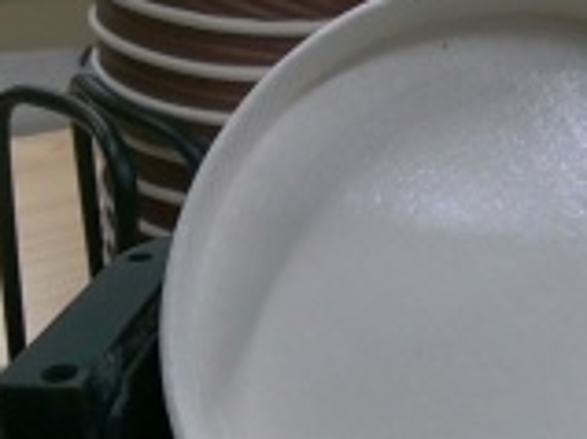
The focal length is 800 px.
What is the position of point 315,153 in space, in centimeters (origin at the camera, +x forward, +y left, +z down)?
(8.4, -0.3, -0.7)

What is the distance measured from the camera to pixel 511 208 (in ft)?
0.27

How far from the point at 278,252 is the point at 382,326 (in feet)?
0.04

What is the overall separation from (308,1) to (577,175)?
16.0cm

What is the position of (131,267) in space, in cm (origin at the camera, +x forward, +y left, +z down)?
(9.5, 1.8, 0.6)

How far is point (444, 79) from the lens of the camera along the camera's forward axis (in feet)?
0.28

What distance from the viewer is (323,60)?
82mm

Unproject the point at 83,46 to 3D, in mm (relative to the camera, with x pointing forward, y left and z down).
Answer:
(1719, 413, -346)

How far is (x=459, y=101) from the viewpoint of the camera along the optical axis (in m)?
0.08

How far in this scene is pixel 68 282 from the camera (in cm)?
39.7

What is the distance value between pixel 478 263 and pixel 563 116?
0.02 meters

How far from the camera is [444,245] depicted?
0.08 metres

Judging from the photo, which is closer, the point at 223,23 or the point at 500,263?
the point at 500,263

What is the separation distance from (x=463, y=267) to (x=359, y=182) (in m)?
0.01

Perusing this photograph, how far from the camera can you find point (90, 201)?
29.8 centimetres

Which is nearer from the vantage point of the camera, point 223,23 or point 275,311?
point 275,311

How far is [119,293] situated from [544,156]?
47 mm

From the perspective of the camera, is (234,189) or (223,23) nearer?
(234,189)

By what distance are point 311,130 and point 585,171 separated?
0.03 m

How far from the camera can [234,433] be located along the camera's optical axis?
81 mm

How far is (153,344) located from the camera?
8.4 cm
